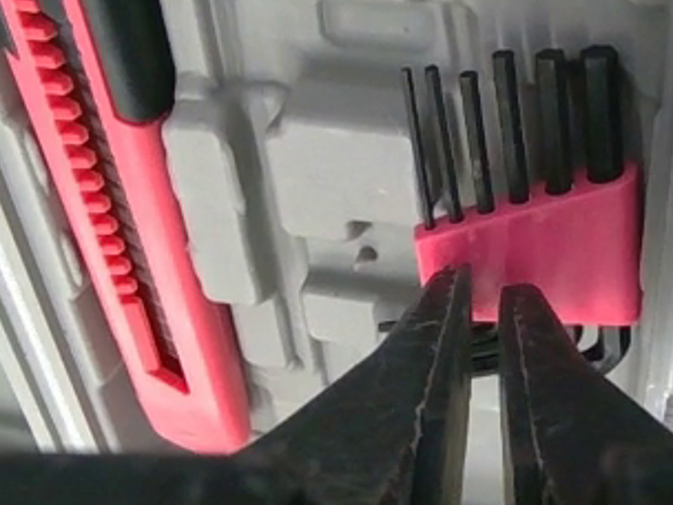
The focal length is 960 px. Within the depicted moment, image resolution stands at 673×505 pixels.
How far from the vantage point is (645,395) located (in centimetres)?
16.3

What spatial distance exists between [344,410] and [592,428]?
0.023 m

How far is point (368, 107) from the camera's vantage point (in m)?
0.152

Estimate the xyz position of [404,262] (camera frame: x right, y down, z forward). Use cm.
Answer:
(1.3, 0.2, 17.6)

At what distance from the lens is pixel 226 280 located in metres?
0.186

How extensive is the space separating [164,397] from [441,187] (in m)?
0.092

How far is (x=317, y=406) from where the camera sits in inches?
3.72

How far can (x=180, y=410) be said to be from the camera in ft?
0.711

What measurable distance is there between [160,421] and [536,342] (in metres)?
0.132

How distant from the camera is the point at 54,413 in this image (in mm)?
230

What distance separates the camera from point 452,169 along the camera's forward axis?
147 mm

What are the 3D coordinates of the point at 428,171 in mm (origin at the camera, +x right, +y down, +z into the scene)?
(15, -13, 152)

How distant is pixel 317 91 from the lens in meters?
0.155

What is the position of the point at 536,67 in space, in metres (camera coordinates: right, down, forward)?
(0.029, -0.027, 0.136)

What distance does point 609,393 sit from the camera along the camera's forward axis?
93 mm

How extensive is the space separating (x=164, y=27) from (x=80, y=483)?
0.132m
